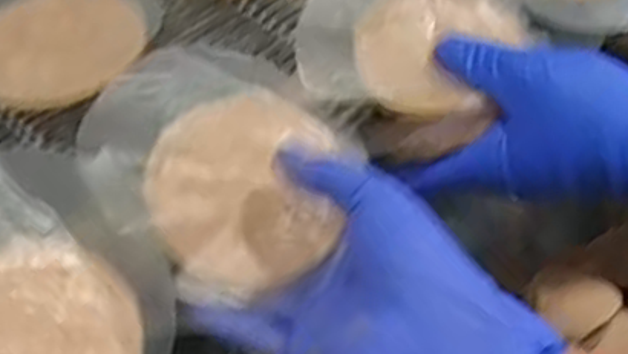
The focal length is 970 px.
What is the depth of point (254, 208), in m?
0.407
